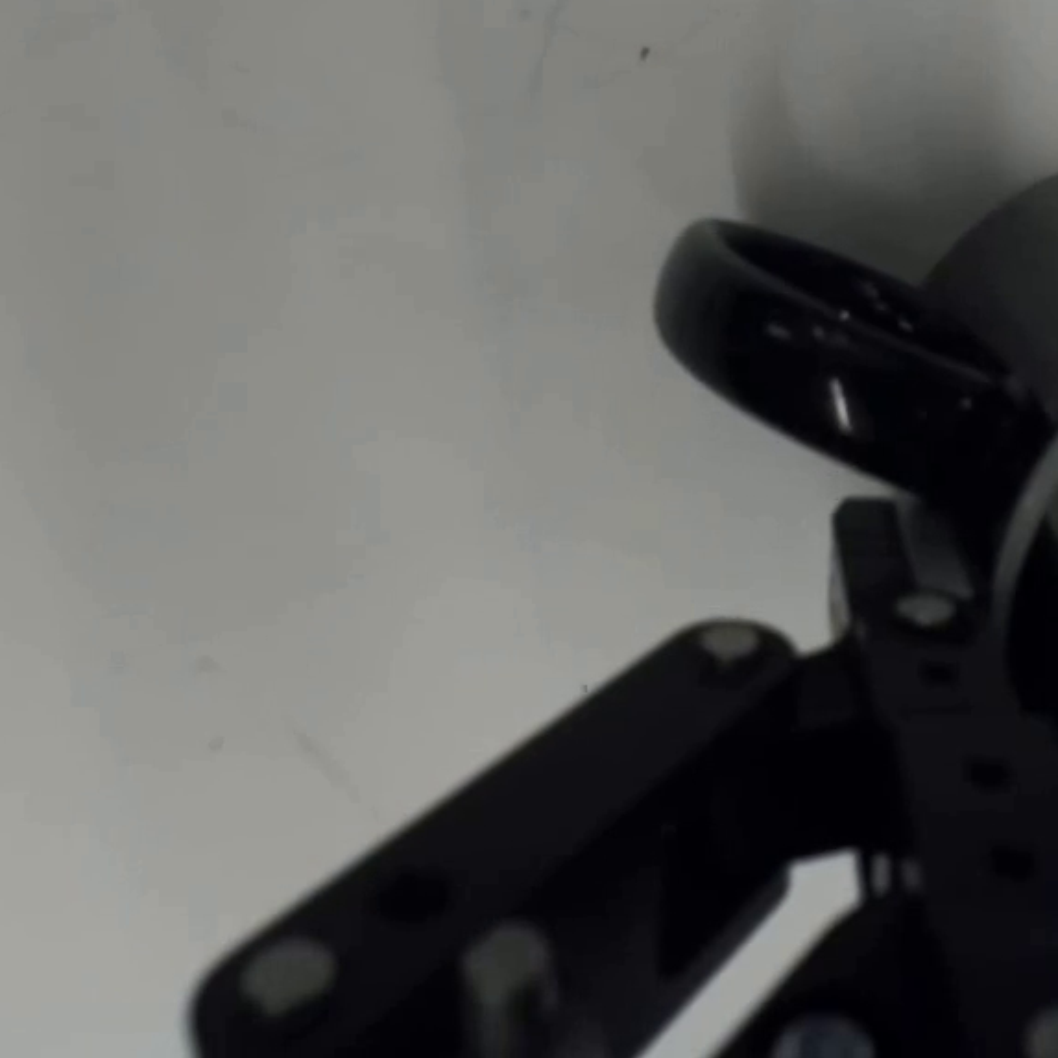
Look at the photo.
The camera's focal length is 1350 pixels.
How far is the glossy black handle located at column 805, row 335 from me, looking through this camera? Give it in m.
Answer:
0.149m.
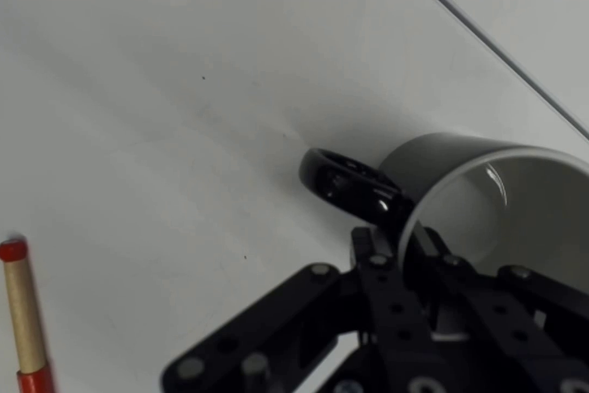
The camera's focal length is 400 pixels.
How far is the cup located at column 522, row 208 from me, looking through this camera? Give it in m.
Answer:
0.209m.
